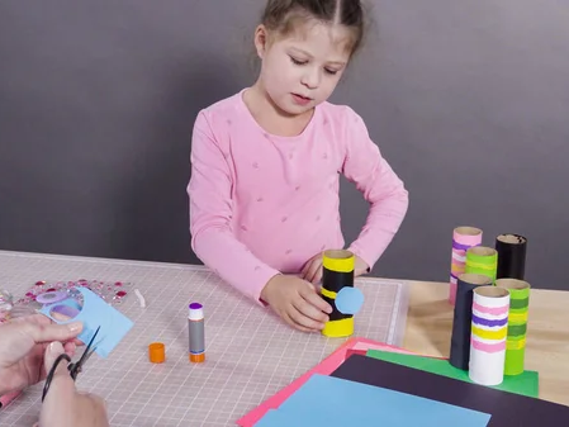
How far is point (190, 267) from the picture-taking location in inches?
62.6

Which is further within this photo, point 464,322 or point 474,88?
point 474,88

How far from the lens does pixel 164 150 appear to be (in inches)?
104

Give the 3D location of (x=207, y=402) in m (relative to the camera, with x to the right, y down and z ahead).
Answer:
(-0.10, 0.26, 1.09)

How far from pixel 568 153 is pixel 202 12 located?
3.99ft

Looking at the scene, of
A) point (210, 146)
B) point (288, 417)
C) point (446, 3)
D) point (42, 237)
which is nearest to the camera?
point (288, 417)

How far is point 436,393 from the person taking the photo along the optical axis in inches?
43.1

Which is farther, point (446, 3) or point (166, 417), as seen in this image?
point (446, 3)

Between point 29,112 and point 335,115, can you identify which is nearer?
point 335,115

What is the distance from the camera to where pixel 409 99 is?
2483mm

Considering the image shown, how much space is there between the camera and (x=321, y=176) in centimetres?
173

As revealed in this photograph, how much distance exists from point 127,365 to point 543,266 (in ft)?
5.65

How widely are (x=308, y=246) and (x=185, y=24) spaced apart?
112 centimetres

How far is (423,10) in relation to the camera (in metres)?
2.41

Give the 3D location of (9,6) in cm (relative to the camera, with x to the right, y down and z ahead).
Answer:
(-91, -68, 266)

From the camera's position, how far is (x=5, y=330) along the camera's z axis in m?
1.05

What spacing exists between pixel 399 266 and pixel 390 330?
1341 mm

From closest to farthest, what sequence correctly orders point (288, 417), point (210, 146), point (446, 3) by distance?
point (288, 417), point (210, 146), point (446, 3)

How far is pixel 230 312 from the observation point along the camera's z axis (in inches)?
54.5

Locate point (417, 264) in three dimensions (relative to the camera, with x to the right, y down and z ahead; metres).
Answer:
(0.43, 0.17, 2.62)

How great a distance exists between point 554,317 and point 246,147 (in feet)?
2.26

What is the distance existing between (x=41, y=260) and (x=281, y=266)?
487 mm

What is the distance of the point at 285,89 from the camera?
5.12 feet
